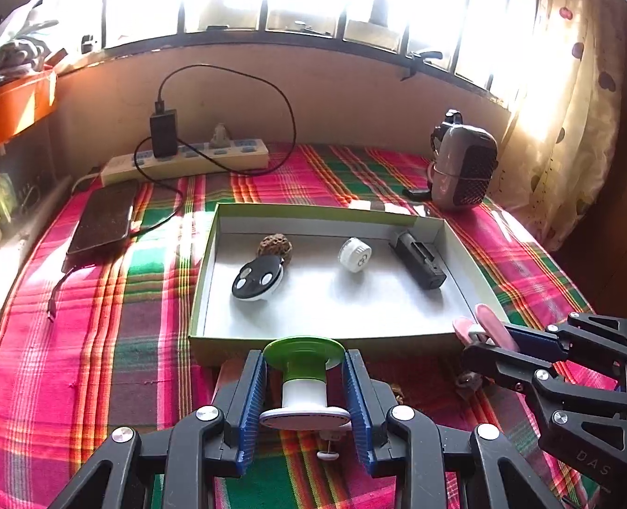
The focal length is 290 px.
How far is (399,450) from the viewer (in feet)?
0.204

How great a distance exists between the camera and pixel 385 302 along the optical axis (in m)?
0.237

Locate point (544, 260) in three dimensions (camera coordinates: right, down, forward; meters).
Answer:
(0.380, -0.003, 0.361)

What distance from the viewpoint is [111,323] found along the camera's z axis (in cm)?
18.0

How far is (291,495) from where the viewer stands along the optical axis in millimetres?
116

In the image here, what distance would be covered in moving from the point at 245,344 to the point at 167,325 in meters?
0.080

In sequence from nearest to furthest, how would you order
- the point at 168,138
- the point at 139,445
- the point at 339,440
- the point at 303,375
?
the point at 139,445 < the point at 303,375 < the point at 339,440 < the point at 168,138

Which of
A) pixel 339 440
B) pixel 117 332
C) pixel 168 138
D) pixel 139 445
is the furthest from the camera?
pixel 168 138

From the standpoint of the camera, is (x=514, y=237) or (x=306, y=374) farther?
(x=514, y=237)

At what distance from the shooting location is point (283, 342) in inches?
4.09

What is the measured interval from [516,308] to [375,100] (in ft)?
1.487

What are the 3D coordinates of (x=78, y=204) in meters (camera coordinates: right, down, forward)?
(-0.328, -0.081, 0.300)

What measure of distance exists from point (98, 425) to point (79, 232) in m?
0.214

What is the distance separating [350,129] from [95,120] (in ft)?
1.588

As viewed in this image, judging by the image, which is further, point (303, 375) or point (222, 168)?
point (222, 168)

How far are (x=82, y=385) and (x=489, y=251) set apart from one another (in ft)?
1.509

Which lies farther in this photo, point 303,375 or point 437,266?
point 437,266

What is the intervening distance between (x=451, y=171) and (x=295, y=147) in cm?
27.8

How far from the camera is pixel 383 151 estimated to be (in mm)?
577

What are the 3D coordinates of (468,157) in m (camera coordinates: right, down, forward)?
(0.212, -0.138, 0.339)

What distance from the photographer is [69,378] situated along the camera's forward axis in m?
0.135

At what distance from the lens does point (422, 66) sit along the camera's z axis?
476 mm

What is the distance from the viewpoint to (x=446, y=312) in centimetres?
23.8
